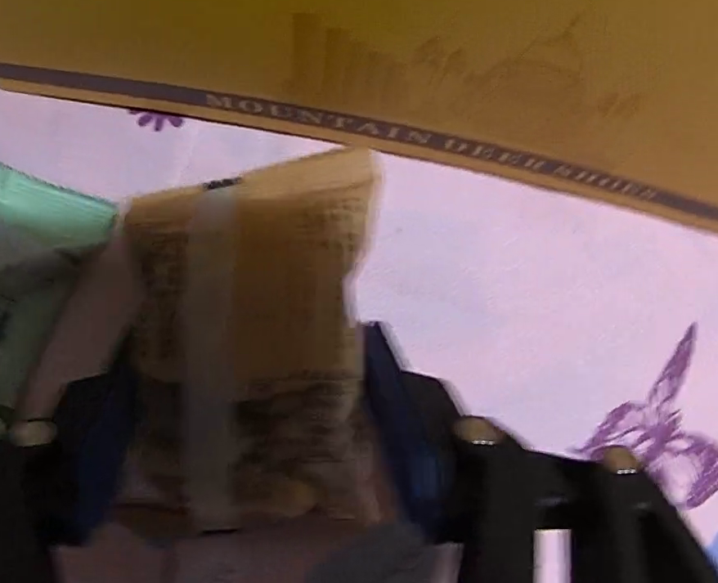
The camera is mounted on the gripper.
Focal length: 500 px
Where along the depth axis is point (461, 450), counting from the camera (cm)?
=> Maybe 8.2 cm.
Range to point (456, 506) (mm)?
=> 75 mm.
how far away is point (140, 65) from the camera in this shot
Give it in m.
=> The camera is 0.119 m from point (140, 65).
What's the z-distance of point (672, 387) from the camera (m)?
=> 0.140 m from the camera.
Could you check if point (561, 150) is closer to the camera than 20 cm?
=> Yes.
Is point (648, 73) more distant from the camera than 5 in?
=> No.
